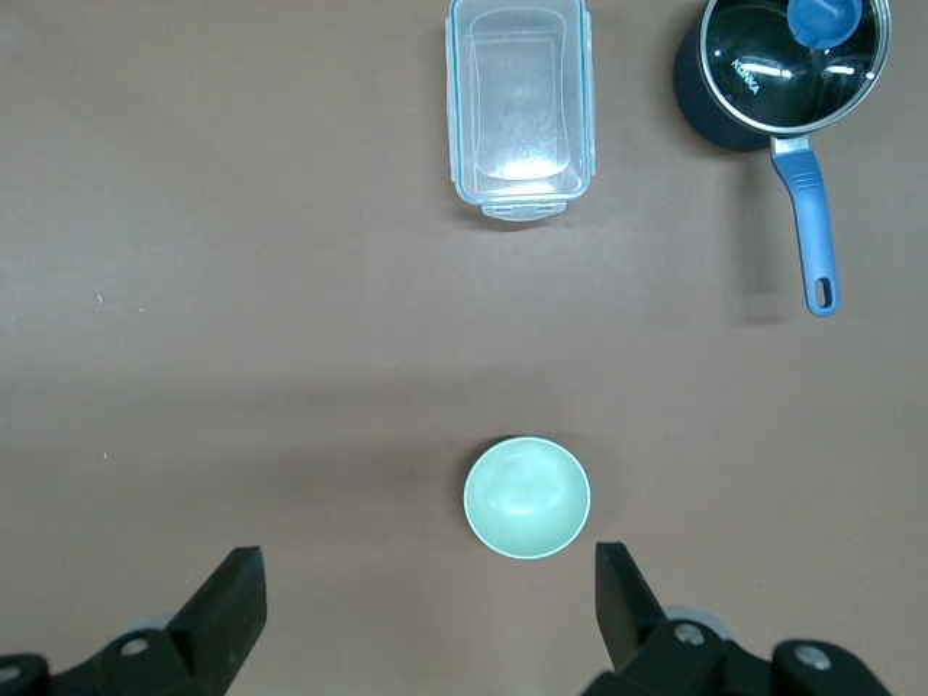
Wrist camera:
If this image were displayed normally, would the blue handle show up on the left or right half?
right
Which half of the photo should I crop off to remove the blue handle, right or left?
right
